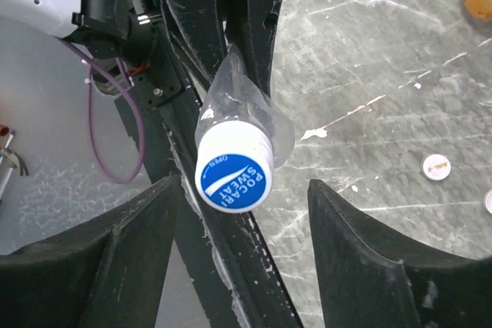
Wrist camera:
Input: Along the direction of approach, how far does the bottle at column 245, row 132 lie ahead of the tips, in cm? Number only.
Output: 1.0
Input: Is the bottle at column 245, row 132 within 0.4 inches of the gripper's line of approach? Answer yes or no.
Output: No
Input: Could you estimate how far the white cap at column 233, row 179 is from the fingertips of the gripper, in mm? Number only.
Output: 18
